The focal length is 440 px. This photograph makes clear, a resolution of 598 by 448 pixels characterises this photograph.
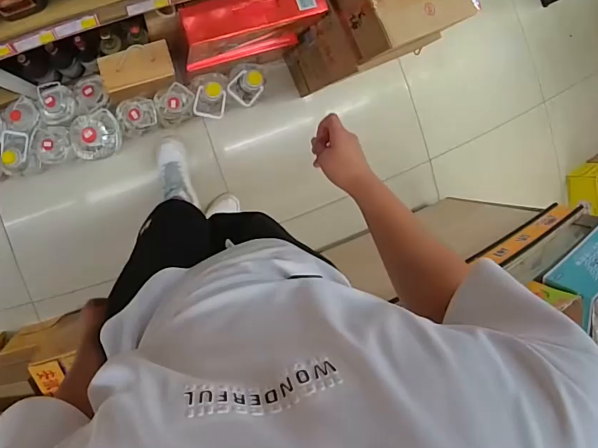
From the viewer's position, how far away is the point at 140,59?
1.015 m

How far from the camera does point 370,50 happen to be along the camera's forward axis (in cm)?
96.8

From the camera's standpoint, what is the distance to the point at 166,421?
264 mm

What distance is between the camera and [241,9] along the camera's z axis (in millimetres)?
905

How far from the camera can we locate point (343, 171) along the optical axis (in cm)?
62.2

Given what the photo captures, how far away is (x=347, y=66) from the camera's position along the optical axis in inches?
42.05

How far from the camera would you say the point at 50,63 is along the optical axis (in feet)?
3.350

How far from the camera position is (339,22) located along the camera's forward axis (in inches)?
40.06
